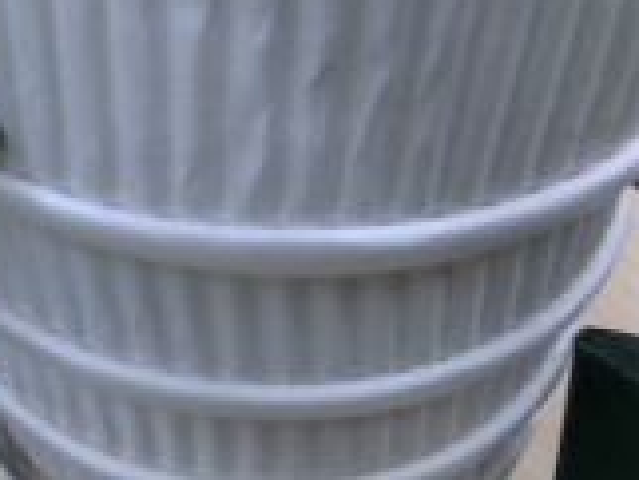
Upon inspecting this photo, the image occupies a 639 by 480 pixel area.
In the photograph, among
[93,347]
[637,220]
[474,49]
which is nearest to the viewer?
[474,49]

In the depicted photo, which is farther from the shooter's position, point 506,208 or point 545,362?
point 545,362

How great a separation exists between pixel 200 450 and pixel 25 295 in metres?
0.022

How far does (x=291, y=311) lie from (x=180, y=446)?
21mm

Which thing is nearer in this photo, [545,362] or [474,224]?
[474,224]

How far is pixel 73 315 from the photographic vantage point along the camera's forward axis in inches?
2.81

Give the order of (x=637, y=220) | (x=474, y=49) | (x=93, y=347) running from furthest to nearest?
(x=637, y=220)
(x=93, y=347)
(x=474, y=49)

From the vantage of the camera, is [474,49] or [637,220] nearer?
[474,49]

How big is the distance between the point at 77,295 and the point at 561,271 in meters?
0.037

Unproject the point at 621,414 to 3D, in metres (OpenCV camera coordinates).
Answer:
(0.029, 0.018, 0.091)

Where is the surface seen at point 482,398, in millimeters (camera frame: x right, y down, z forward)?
(13, 13, 71)

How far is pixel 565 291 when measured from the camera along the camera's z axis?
2.71 inches

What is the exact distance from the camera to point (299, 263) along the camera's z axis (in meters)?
0.064

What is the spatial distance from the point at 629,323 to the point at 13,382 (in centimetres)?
39.6

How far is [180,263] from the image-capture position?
0.064 metres

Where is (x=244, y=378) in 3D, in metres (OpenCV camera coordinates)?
(-0.007, 0.012, 0.073)

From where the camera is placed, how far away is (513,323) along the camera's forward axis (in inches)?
2.60

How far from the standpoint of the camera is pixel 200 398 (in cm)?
7.4

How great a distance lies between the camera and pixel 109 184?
6.1 cm

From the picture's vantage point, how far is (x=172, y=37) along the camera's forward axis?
0.054 metres

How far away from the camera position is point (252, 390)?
2.90 inches

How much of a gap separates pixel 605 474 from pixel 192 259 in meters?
0.054
